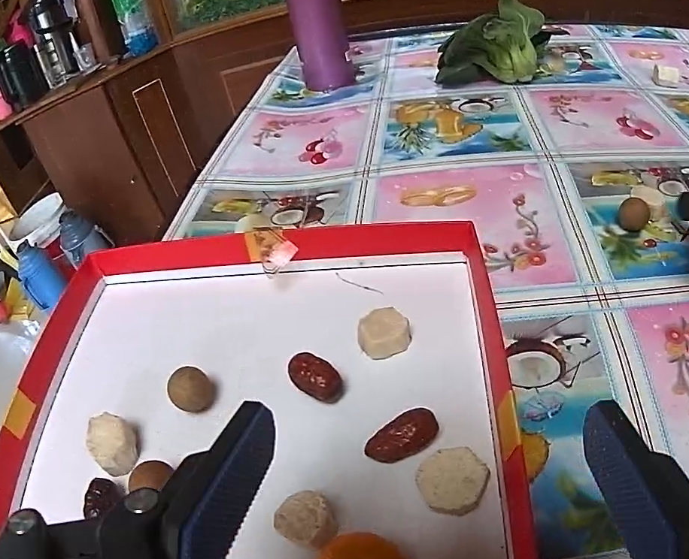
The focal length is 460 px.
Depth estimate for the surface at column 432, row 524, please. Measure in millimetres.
160 millimetres
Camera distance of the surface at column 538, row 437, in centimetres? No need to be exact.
18 centimetres
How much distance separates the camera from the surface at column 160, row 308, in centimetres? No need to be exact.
28 centimetres
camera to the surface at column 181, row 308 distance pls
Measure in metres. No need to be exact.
0.28 metres
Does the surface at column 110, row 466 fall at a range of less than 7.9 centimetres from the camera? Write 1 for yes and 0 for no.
0
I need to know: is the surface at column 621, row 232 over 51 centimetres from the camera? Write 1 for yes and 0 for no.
0
